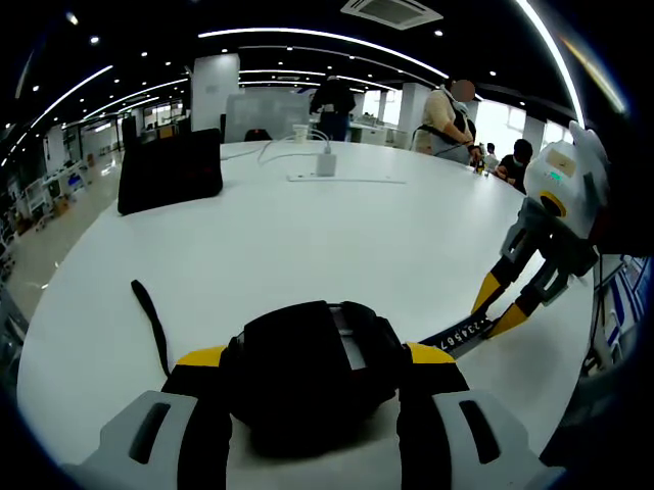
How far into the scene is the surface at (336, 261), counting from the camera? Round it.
25 cm

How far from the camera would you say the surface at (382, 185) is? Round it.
50 cm

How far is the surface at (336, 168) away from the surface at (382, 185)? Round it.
14 cm

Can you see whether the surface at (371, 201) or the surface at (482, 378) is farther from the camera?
the surface at (371, 201)

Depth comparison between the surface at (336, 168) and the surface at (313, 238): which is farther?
the surface at (336, 168)

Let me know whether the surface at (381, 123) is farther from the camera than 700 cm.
no

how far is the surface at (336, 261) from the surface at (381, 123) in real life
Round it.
593 cm

